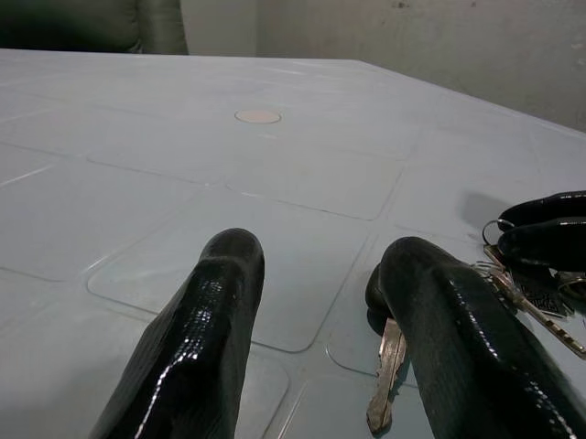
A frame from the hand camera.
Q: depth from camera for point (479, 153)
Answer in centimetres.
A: 35.6
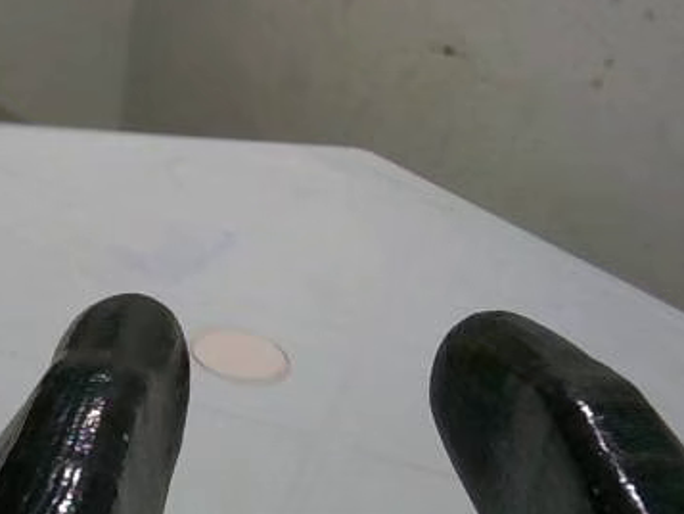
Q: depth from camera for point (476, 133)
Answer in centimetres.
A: 90.7
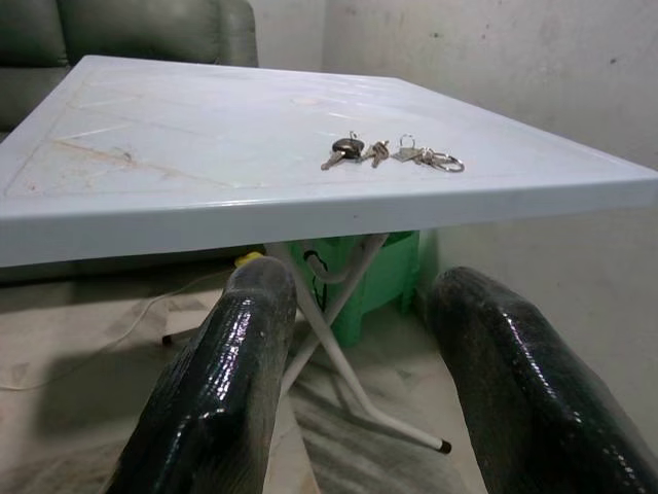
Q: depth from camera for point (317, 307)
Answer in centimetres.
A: 70.6
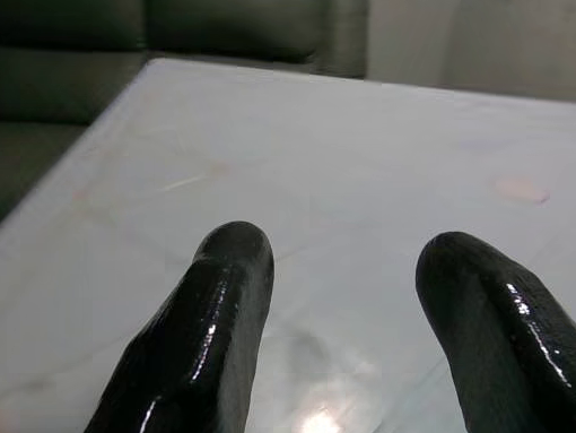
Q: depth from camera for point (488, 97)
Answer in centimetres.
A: 74.7
